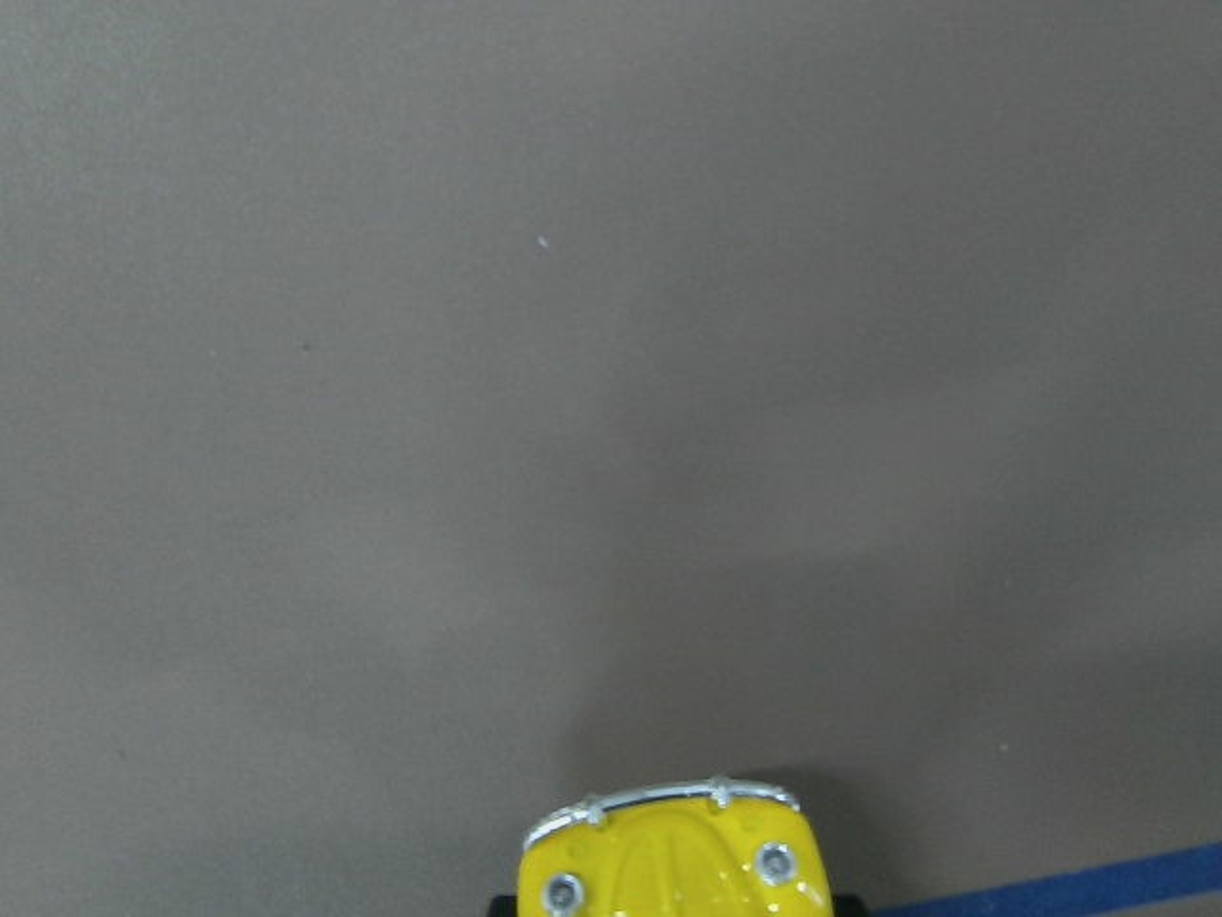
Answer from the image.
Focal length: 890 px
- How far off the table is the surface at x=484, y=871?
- 0.0 in.
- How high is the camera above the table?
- 6.2 in.
